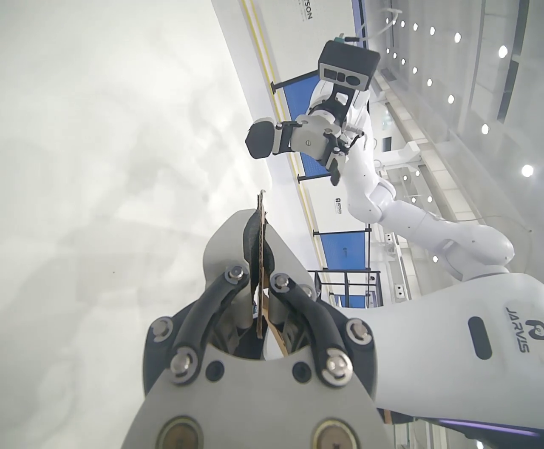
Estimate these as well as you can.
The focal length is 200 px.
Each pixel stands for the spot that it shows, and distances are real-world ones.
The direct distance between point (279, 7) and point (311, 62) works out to 0.7 meters.
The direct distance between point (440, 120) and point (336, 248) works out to 3.9 meters.
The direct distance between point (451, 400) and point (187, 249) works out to 0.5 meters.
